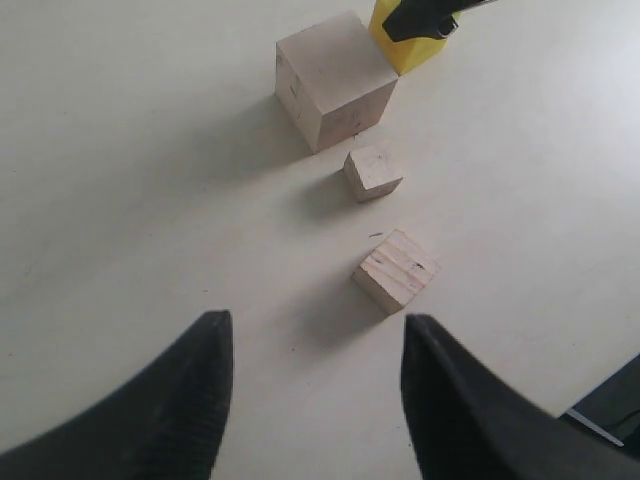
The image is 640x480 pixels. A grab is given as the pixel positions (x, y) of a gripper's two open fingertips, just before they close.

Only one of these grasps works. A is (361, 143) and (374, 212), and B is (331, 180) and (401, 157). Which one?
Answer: B

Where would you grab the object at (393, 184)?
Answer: [[335, 199], [403, 156]]

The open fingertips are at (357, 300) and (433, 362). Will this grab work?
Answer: No

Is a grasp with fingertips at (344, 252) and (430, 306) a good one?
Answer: Yes

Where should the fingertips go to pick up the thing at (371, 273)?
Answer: [[357, 236], [423, 318]]

